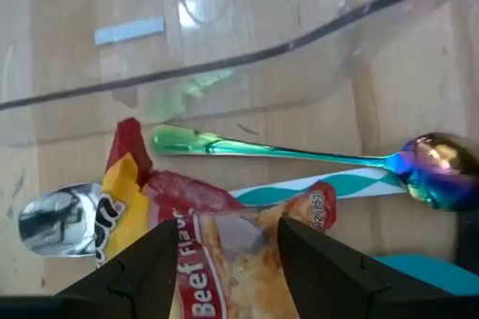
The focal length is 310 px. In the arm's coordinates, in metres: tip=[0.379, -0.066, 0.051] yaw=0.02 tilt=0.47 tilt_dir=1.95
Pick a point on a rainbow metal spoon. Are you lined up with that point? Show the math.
Rainbow metal spoon: pixel (422, 171)
Going straight down, the gripper lands at: (225, 227)
Offset right in the image ≈ 0.085 m
Offset up in the image ≈ 0.022 m
Image right, in the arm's axes = (cos(yaw), sin(yaw)) = (cos(0.02), sin(0.02)) = (1.000, 0.020)
Image up, in the arm's axes = (-sin(yaw), cos(yaw)) = (-0.020, 1.000)
Move = offset right × image right + offset up × image up = 0.085 × (1.000, 0.020) + 0.022 × (-0.020, 1.000) = (0.085, 0.024) m
Target = tip + move = (0.379, -0.066) + (0.085, 0.024) = (0.464, -0.042) m
Distance to move = √(0.085² + 0.024²) = 0.088 m
Lined up (within 0.02 m)? 0.088 ≥ 0.02, so no
